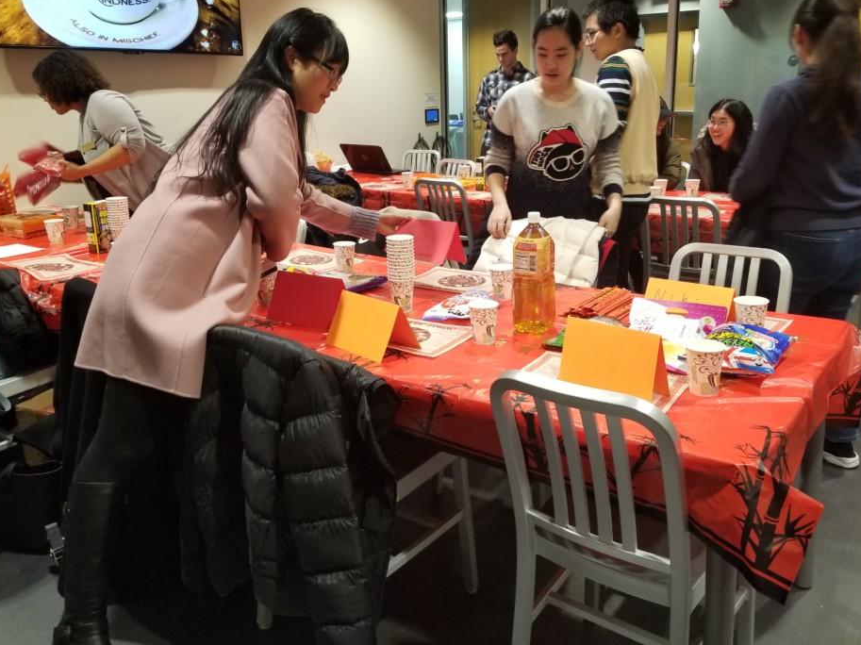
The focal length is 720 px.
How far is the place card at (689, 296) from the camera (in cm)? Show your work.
Edge pixels: (648, 281), (732, 304)
Physical size ~ 22.2 cm
Apparent size = sqrt((732 - 648)**2 + (304 - 281)**2) = 87 px
Depth = focal length * physical size / apparent size = 720 * 22.2 / 87 = 183.7 cm
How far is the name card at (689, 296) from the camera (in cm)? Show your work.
Edge pixels: (647, 284), (732, 303)
Physical size ~ 22.2 cm
Apparent size = sqrt((732 - 647)**2 + (303 - 284)**2) = 87 px
Depth = focal length * physical size / apparent size = 720 * 22.2 / 87 = 183.7 cm
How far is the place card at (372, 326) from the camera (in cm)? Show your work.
Edge pixels: (333, 316), (419, 346)
Physical size ~ 22.7 cm
Apparent size = sqrt((419 - 333)**2 + (346 - 316)**2) = 91 px
Depth = focal length * physical size / apparent size = 720 * 22.7 / 91 = 179.6 cm
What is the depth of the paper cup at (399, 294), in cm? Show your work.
Edge pixels: (407, 280), (407, 314)
Physical size ~ 9.9 cm
Apparent size = 314 - 280 = 34 px
Depth = focal length * physical size / apparent size = 720 * 9.9 / 34 = 209.6 cm
